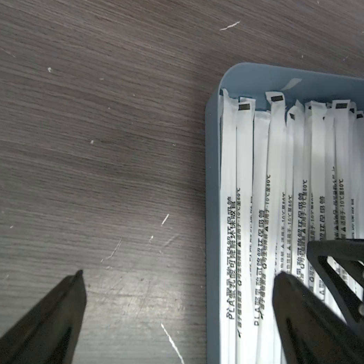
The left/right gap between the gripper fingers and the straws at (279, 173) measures 3.7 inches to the right.
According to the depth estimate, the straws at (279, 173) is 8.2 inches from the camera.
